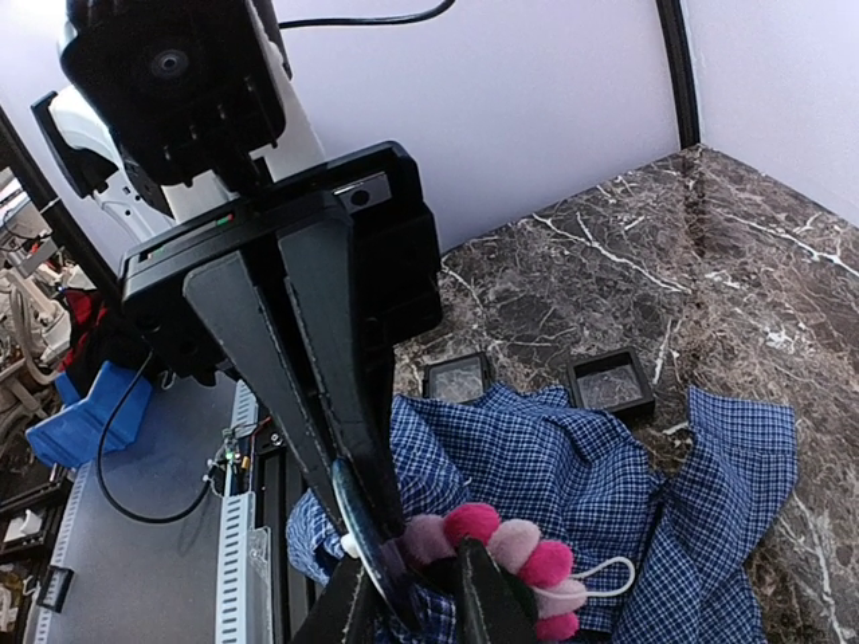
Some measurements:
Right now, the garment seen at x=561, y=468 is 23.7 cm from the gripper tips.
